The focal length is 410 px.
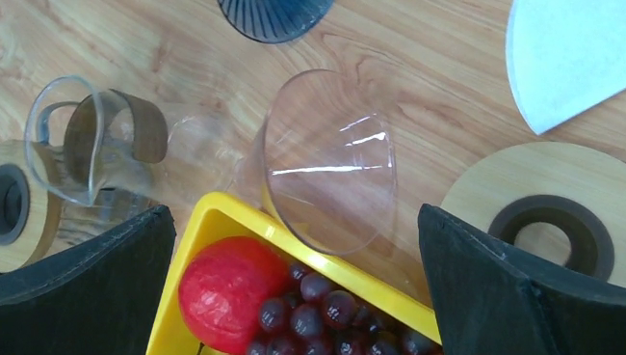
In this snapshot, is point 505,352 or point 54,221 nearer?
point 505,352

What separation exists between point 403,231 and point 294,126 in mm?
116

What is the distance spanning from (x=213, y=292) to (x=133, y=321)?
0.500 ft

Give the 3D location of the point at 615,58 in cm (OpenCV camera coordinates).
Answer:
(17.4, -6.8, 24.0)

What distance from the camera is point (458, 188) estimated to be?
0.829ft

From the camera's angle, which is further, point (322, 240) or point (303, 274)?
point (322, 240)

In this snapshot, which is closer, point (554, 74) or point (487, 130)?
point (554, 74)

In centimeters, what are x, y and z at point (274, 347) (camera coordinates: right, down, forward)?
(-2.2, 9.6, 23.5)

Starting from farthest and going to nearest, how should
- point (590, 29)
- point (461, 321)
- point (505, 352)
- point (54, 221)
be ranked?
point (54, 221), point (590, 29), point (461, 321), point (505, 352)

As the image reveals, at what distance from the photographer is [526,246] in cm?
25.8

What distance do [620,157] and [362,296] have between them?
169 mm

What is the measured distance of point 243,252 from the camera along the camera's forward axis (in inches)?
10.75

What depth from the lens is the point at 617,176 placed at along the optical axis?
22.2cm

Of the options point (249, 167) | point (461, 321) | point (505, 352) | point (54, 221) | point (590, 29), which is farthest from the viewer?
point (249, 167)

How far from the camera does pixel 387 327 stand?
0.247 metres

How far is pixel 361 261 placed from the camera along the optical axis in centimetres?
29.9

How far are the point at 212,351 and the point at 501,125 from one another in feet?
0.893

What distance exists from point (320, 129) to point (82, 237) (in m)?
0.207

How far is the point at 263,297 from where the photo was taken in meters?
0.257

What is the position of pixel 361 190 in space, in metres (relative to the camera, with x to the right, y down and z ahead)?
(0.035, 0.009, 0.303)

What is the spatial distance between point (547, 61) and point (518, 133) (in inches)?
1.80

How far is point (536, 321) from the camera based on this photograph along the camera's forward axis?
0.254ft

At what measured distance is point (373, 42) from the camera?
1.012ft
